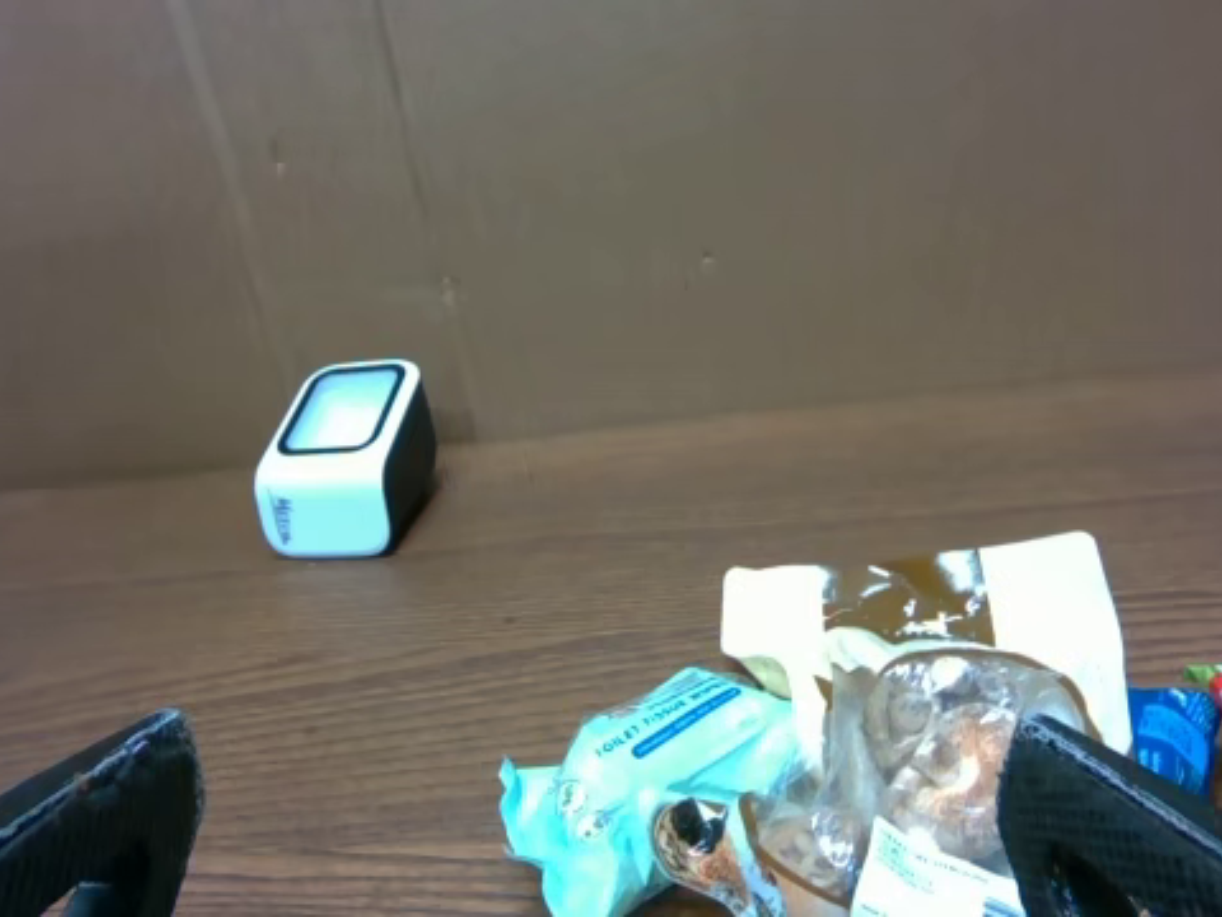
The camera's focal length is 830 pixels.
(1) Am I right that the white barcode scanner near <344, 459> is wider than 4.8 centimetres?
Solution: Yes
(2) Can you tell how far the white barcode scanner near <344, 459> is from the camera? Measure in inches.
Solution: 19.9 inches
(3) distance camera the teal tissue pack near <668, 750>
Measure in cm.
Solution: 28.4 centimetres
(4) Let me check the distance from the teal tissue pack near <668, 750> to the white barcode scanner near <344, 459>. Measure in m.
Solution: 0.300 metres
